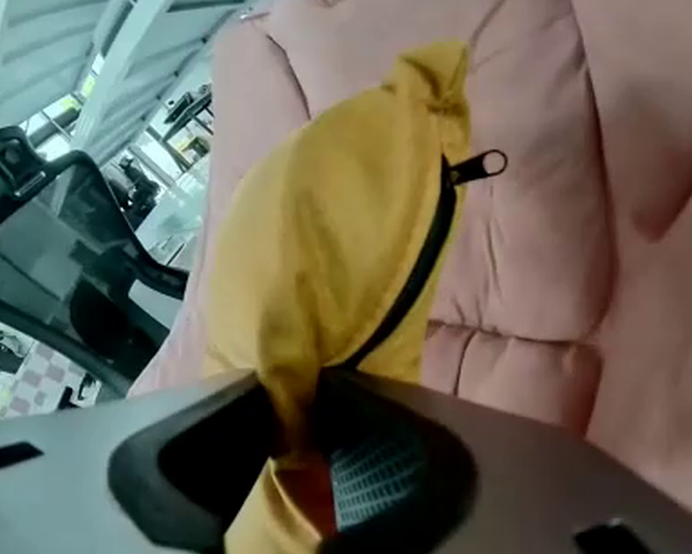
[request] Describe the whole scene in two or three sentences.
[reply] A gripper with dark-edged fingers is pinching a piece of yellow fabric that has a black zipper, in front of a padded pink seat or sofa. On the left, a black mesh office chair stands in a bright room with a sloped, beamed ceiling. The view appears tilted.
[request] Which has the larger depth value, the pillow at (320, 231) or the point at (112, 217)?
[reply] the point at (112, 217)
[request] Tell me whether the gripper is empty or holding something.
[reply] The gripper is holding something, with yellow fabric pinched between its fingers.
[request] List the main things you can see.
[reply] A yellow fabric item with a black zipper, pink padded upholstery, a black mesh office chair, and a gripper.
